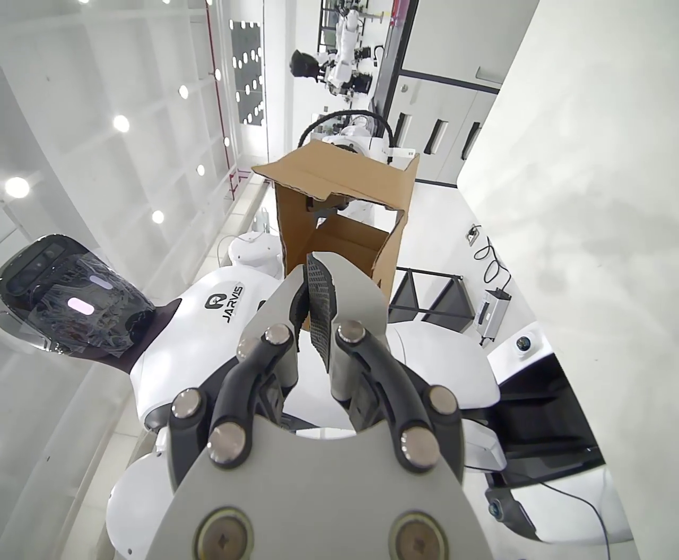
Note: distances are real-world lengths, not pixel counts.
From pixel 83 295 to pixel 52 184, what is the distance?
4.61 m

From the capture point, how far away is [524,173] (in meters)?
0.48

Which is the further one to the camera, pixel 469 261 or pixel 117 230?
pixel 117 230

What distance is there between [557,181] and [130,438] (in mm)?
5887

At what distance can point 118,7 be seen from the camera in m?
3.25

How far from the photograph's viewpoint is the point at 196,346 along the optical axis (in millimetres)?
360

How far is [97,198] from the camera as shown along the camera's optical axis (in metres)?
3.68

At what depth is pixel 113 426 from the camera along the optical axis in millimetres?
4113

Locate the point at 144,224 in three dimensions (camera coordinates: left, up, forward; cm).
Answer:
(323.1, 82.4, 441.9)

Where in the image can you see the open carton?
[346, 211]

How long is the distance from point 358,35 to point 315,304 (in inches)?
86.65

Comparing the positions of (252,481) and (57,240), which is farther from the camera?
(57,240)

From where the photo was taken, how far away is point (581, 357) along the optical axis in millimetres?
330

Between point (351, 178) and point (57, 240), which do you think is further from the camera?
point (57, 240)

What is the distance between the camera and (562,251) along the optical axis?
1.258 feet

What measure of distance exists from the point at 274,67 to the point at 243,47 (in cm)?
77.4

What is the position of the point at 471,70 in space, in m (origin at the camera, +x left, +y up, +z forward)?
(-0.451, 0.632, 0.748)

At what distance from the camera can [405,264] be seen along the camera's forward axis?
116.96 inches
